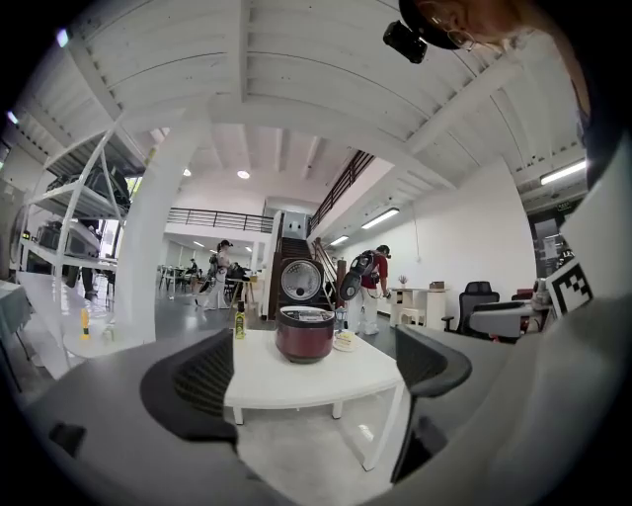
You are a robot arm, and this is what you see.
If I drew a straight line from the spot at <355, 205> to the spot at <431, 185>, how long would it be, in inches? 60.4
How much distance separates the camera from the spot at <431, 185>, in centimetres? 221.6
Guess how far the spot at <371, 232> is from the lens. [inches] 169.5
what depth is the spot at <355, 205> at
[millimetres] 2930
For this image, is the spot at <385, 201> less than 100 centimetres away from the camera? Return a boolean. False
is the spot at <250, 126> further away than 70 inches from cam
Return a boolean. True
